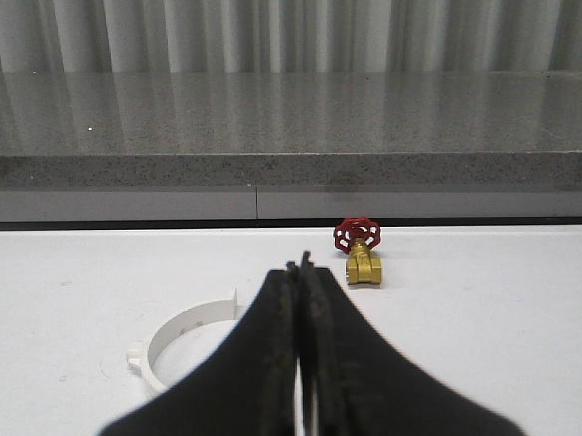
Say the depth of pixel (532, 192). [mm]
581
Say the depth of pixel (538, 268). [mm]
508
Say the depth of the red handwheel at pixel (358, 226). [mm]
517
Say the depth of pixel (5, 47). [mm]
1065
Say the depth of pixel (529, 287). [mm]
478
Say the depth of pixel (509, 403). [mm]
351
